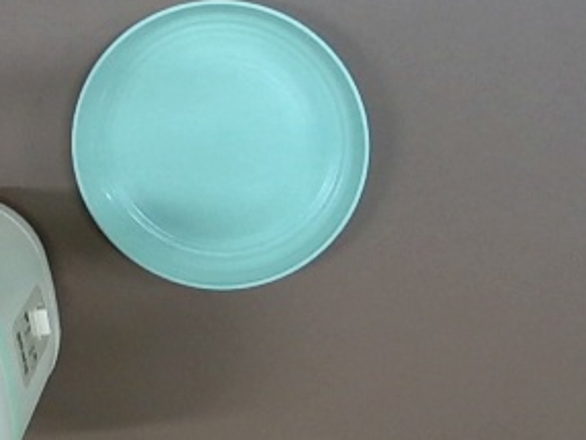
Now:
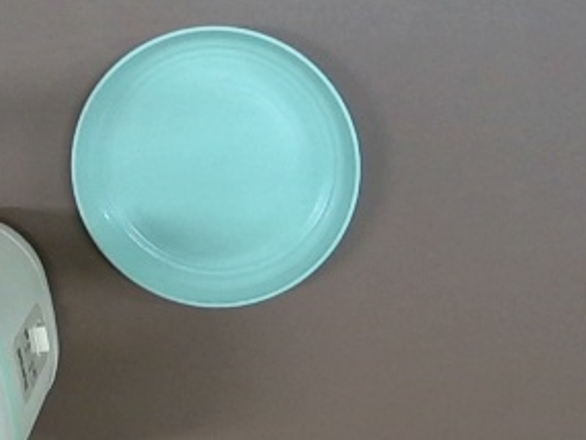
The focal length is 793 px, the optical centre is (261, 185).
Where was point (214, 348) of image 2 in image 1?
[218, 331]
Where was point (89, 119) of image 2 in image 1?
[89, 96]
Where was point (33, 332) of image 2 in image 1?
[34, 315]
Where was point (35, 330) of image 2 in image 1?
[36, 313]
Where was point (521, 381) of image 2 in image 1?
[531, 364]
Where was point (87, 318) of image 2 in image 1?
[88, 300]
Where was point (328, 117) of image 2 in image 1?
[337, 94]
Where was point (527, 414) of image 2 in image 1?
[537, 397]
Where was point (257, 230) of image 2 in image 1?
[262, 210]
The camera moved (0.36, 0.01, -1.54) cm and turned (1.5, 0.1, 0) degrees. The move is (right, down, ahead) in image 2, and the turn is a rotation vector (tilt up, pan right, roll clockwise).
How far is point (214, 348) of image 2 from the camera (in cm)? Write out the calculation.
In image 1: (218, 331)
Lens distortion: small
With the camera's turn undone = (218, 331) rotated by (-1.5, -0.1, 0) degrees = (216, 353)
Disparity in y = 353 - 348 = 5 px, too small to triangulate
Estimated depth: about 60.6 cm
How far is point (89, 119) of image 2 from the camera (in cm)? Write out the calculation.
In image 1: (89, 96)
Lens distortion: small
With the camera's turn undone = (89, 96) rotated by (-1.5, -0.1, 0) degrees = (88, 117)
Disparity in y = 117 - 119 = -2 px, too small to triangulate
Estimated depth: about 54.4 cm
